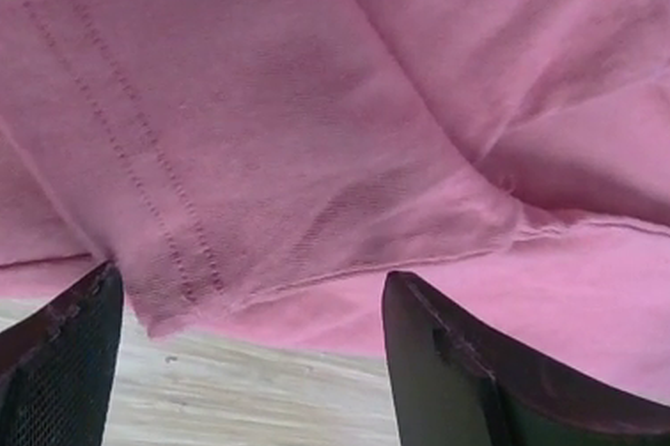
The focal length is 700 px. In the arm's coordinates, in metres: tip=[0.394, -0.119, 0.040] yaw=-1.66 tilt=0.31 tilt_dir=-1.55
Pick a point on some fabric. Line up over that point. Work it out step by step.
Fabric: pixel (257, 38)
Where the gripper would land: (250, 263)
Offset right in the picture ≈ 0.006 m
Offset up in the picture ≈ 0.050 m
Picture right, in the arm's axes = (cos(yaw), sin(yaw)) = (cos(-1.66), sin(-1.66)) = (-0.089, -0.996)
Picture up, in the arm's axes = (-sin(yaw), cos(yaw)) = (0.996, -0.089)
Move = offset right * picture right + offset up * picture up = 0.006 * (-0.089, -0.996) + 0.050 * (0.996, -0.089) = (0.049, -0.010) m
Target = tip + move = (0.394, -0.119) + (0.049, -0.010) = (0.443, -0.129) m
Distance to move = sqrt(0.049^2 + (-0.010)^2) = 0.050 m
Lined up to begin with (within 0.02 m)? 0.050 >= 0.02, so no
